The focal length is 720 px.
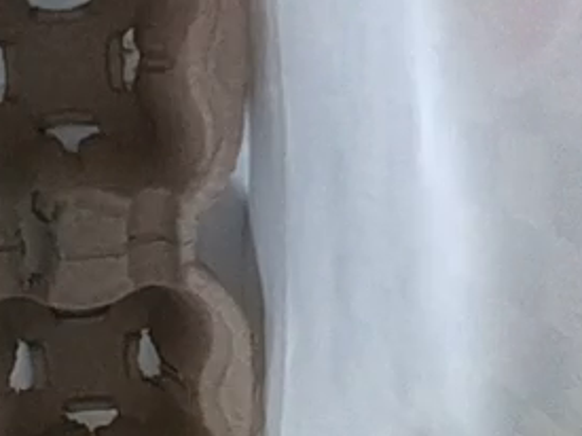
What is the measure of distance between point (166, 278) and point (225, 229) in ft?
0.16

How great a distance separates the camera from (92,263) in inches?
8.27

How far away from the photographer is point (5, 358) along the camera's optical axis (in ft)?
0.77

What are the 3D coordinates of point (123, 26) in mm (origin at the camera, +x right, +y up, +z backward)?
(-57, 67, -239)

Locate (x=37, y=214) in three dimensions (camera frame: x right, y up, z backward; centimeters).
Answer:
(-7.6, 0.0, -20.7)

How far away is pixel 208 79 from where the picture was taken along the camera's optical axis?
216 millimetres

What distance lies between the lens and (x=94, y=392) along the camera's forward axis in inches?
10.46

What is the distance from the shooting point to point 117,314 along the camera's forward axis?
262 millimetres

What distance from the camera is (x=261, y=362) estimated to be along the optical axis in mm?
253

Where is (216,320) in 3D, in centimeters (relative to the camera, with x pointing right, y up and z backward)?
(-2.3, -3.3, -22.9)

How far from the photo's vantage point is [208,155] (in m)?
0.22

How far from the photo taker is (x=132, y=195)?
21.5 centimetres

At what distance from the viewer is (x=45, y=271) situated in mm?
211
